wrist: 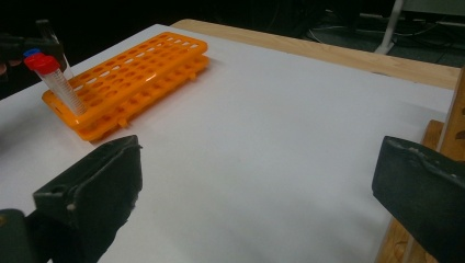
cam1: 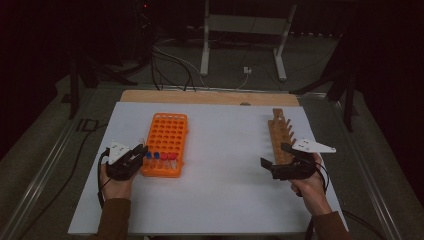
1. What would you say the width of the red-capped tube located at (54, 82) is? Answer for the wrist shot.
approximately 23 mm
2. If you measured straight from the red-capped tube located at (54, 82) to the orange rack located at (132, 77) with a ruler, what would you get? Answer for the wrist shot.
approximately 105 mm
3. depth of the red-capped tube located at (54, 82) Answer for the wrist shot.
approximately 265 mm
